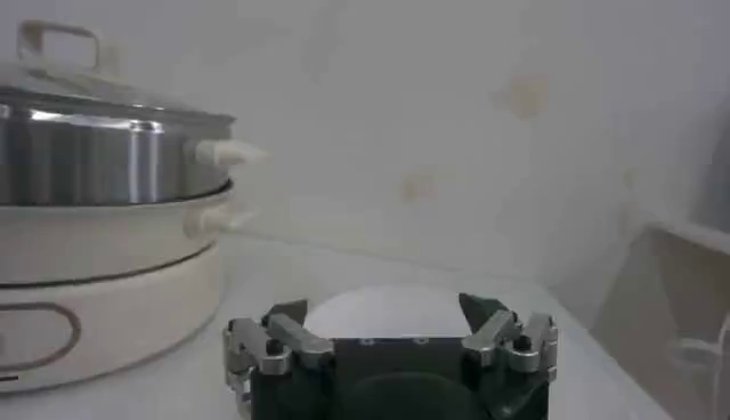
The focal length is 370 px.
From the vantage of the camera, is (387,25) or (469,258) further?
(469,258)

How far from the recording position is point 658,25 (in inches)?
23.05

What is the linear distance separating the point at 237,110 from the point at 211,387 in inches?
19.10

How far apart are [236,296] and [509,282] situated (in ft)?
1.503

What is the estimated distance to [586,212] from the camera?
0.651 m

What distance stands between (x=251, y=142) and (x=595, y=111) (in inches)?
23.35

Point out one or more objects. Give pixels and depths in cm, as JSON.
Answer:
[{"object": "steamer", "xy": [108, 228], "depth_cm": 27.2}, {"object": "plate", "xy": [394, 309], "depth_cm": 46.8}]

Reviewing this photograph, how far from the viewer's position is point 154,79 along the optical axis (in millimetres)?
660

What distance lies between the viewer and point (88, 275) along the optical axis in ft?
0.900

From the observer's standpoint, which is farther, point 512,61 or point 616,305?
point 616,305

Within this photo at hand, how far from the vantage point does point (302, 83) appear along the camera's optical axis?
63.6 centimetres

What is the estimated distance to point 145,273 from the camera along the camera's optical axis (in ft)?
1.006

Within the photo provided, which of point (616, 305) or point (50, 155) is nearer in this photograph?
point (50, 155)

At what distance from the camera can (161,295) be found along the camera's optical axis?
1.055 ft

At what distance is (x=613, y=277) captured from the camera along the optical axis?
2.206ft

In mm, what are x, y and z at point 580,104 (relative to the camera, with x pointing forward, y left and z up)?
(615, -354, 185)

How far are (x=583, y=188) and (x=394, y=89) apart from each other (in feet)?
1.216

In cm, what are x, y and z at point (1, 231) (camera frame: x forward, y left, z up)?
(23.9, 23.8, -1.0)
